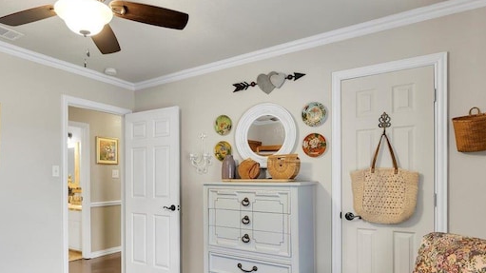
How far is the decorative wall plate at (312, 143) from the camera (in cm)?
298.8
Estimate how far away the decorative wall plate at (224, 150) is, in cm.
356.1
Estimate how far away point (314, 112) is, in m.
2.98
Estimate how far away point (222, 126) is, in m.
3.56
